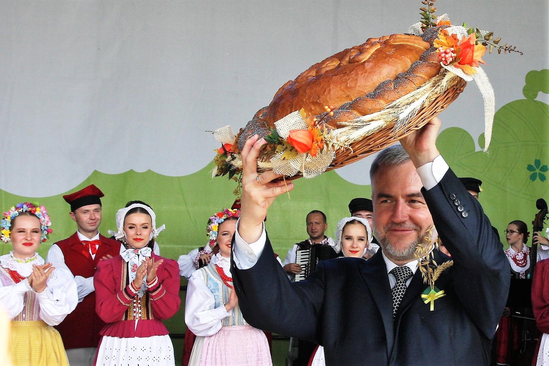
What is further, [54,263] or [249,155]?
[54,263]

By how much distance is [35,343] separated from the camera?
3.99 metres

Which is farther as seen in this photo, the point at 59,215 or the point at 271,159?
the point at 59,215

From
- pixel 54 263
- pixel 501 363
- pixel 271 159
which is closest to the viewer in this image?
pixel 271 159

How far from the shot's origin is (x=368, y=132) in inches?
51.6

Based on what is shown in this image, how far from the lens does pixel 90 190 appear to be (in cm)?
532

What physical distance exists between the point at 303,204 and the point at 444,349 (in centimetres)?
496

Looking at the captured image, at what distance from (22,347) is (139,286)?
860 mm

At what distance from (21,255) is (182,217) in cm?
224

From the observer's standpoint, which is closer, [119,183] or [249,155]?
[249,155]

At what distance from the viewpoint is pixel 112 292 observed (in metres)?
4.22

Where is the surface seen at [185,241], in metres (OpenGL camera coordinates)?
(-0.95, -0.62, -6.29)

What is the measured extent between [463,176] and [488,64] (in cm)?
134

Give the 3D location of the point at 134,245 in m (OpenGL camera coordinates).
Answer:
(-1.06, -0.48, -4.48)

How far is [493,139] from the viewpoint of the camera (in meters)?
6.58

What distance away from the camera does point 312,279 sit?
175 cm

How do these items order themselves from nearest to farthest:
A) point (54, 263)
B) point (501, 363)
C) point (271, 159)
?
point (271, 159), point (54, 263), point (501, 363)

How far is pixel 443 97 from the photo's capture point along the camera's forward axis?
4.52 ft

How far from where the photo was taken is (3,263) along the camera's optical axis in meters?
4.19

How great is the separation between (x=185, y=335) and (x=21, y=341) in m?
1.81

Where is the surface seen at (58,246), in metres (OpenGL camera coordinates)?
(-1.83, -0.54, -5.02)

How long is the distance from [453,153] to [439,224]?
17.8 ft

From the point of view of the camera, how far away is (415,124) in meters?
1.35
